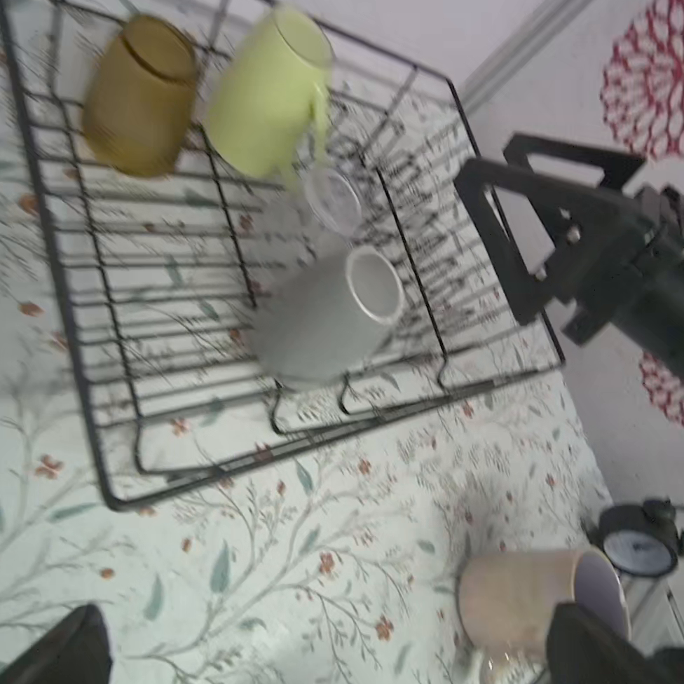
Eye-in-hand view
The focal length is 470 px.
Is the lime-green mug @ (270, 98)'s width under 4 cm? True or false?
false
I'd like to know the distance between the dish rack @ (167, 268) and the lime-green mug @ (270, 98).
14.4 cm
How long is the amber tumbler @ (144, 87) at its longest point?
10.3 cm
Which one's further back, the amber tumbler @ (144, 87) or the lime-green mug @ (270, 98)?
the lime-green mug
